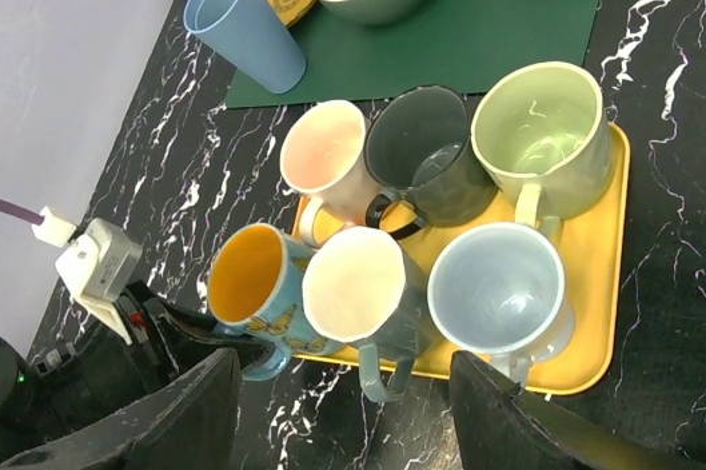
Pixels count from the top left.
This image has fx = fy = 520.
(1) Test item: indicate whether the handle seen at (373,385) is located left or right of the gripper.
Solution: Right
(2) does the yellow tray seen at (591,241) fall within 40 centimetres of gripper tips
(Y/N)
Solution: Y
(3) Compute the distance along the gripper's forward axis from the finger tips to the handle seen at (373,385). Say it as you would aloud.
Solution: Nine centimetres
(4) What is the projected distance from the fingertips to the cream mug seen at (541,140) along the approach direction? Say it as you would aloud.
Solution: Twenty-eight centimetres
(5) What is the lateral distance, with direction, from the gripper tips to the cream mug seen at (541,140)? Say it as you would aloud.
Solution: Right by sixteen centimetres
